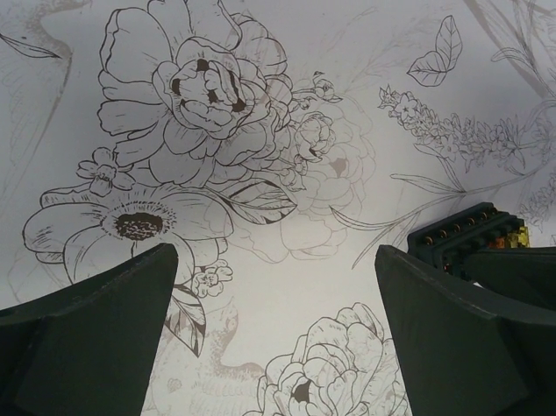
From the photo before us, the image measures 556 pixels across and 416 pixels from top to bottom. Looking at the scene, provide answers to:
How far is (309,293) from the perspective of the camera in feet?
0.75

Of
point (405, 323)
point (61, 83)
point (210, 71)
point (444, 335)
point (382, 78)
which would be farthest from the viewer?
point (382, 78)

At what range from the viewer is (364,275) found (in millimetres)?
246

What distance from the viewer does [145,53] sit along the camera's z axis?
17.6 cm

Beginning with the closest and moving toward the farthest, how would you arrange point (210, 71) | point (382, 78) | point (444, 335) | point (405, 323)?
point (444, 335)
point (405, 323)
point (210, 71)
point (382, 78)

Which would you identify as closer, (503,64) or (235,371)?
(235,371)

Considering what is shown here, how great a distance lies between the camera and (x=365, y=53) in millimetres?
233

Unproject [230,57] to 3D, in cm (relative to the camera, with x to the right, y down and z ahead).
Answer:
(-2.7, -8.5, 19.4)

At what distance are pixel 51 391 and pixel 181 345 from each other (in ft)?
0.42

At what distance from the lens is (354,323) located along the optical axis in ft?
0.81

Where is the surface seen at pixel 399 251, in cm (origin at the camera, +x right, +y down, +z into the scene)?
(4.6, 1.7, 13.0)

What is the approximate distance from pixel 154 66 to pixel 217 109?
3.8 centimetres

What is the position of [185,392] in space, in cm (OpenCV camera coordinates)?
(-5.4, 10.7, 19.7)

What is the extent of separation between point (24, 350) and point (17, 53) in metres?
0.15

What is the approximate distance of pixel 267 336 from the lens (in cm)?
21.6

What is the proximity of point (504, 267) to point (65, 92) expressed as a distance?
0.876 feet

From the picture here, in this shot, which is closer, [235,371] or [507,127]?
[235,371]

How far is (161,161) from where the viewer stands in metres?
0.18

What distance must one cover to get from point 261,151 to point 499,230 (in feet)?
0.65

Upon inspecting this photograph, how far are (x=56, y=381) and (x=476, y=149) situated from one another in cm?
31.6

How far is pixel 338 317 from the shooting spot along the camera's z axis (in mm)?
238

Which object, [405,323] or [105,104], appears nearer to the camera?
[405,323]

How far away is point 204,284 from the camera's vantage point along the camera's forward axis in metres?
0.20
